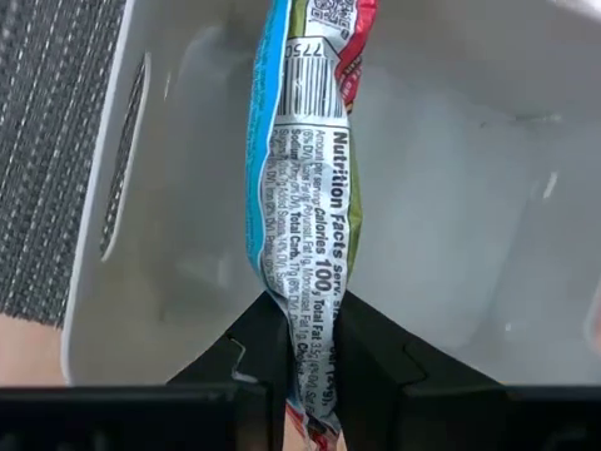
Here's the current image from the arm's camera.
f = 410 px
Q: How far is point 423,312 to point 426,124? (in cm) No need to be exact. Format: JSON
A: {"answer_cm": 9}
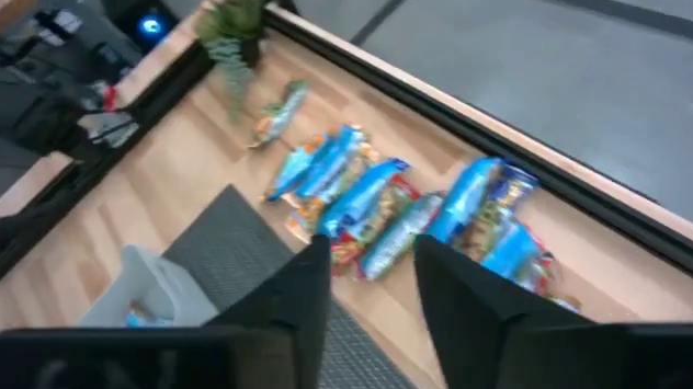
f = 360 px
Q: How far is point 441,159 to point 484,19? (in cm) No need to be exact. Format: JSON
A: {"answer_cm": 140}
